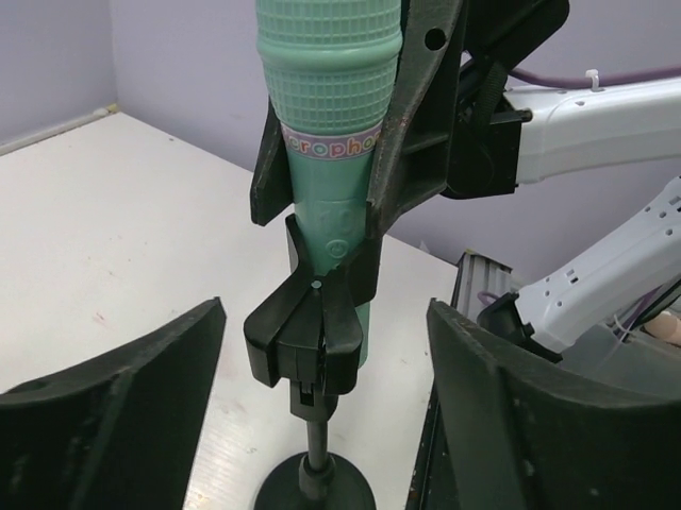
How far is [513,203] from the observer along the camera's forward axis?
0.694 metres

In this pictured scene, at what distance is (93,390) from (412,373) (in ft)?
1.628

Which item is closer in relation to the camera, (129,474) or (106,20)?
(129,474)

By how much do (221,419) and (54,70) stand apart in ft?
2.074

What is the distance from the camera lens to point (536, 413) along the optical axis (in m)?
0.066

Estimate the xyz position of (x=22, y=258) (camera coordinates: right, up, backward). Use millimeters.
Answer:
(-385, 1, -494)

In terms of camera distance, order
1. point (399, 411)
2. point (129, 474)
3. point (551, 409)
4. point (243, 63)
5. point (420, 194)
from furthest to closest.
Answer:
point (243, 63)
point (399, 411)
point (420, 194)
point (129, 474)
point (551, 409)

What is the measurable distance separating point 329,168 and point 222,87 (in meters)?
0.684

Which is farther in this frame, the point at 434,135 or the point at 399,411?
the point at 399,411

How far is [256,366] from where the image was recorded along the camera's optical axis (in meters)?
0.140

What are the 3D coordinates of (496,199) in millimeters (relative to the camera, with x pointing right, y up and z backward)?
(257, 102, -698)

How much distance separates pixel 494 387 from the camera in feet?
0.278

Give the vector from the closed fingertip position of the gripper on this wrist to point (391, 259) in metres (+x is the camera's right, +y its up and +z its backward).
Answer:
(0.086, 0.019, -0.547)

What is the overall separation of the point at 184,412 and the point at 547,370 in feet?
0.299

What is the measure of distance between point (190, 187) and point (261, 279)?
0.227 meters

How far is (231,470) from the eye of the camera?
39.0 centimetres

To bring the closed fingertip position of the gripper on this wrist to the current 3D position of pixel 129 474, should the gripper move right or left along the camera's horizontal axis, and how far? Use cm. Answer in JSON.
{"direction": "left", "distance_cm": 3.7}

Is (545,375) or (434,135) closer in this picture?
(545,375)

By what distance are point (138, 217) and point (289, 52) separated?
1.826 ft

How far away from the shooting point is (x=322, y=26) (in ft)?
0.374

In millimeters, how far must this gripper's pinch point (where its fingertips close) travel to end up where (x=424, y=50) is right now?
103

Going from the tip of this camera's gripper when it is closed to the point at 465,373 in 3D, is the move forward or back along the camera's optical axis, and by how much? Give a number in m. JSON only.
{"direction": "back", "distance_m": 0.044}

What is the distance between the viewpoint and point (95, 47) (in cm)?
71.9

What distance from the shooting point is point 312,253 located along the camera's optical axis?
0.165 metres

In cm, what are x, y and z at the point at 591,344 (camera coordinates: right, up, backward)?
(40.7, -13.9, -67.7)

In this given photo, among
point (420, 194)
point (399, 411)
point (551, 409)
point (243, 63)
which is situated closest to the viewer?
point (551, 409)

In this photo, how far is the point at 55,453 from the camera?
0.063 meters
